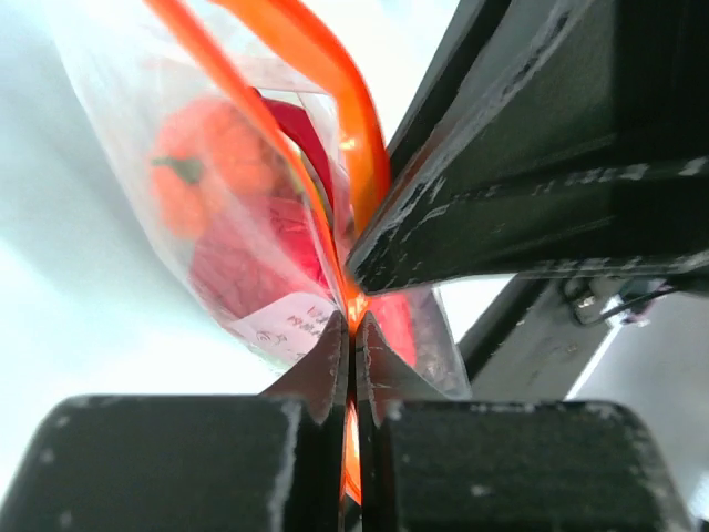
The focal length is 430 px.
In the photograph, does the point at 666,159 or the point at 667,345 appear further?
the point at 667,345

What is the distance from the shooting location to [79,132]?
0.882 feet

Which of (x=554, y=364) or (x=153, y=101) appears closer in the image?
(x=153, y=101)

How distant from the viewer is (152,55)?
0.278 metres

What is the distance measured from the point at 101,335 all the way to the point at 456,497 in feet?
1.003

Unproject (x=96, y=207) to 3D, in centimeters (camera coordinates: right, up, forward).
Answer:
(-16.8, 4.0, 27.5)

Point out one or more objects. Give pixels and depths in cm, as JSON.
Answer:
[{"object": "zipper", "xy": [357, 166], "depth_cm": 10.8}]

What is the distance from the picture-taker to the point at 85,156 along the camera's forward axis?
27.1cm

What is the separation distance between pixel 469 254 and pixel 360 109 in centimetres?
4.4

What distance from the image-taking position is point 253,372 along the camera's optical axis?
32.8 cm

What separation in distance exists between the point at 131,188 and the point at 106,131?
3.9cm

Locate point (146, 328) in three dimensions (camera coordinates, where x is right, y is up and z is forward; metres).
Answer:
(-0.144, -0.040, 0.292)

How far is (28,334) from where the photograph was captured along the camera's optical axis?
261 mm

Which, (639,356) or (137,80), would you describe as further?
(639,356)

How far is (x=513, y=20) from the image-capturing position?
83mm

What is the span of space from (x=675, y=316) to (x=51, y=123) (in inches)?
28.63

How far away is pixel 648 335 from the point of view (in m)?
0.567

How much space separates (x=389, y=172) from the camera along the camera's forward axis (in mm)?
113
